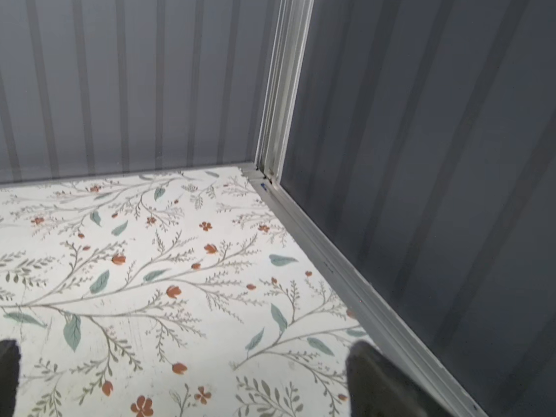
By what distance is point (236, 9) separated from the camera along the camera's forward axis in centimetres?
46.8

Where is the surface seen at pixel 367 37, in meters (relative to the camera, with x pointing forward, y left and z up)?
(0.414, -0.099, 0.188)

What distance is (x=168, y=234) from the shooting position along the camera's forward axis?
393 millimetres

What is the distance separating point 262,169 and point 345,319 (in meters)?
0.323

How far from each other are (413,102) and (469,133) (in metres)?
0.061

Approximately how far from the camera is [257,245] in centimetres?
41.3

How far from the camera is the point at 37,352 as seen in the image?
0.805 feet

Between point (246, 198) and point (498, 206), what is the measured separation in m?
0.271

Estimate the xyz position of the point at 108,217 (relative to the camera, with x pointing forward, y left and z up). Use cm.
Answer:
(39.1, 21.7, -1.3)

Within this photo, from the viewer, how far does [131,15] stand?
1.306ft

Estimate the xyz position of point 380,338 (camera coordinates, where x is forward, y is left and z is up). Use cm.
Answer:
(36.4, -8.7, -11.1)

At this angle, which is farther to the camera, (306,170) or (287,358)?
(306,170)

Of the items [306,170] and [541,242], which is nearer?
[541,242]

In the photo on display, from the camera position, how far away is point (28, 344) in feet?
0.811

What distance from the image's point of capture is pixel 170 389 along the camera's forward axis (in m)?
0.259

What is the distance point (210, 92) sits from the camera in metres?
0.516

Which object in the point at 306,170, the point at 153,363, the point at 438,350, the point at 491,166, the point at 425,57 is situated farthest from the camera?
the point at 306,170

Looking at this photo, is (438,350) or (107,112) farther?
(107,112)

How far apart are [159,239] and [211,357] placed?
14.9 cm

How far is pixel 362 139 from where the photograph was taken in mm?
447

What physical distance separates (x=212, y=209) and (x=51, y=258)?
0.689 ft

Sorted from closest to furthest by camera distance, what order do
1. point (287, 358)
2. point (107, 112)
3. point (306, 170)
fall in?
point (287, 358), point (107, 112), point (306, 170)

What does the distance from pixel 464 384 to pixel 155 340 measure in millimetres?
288
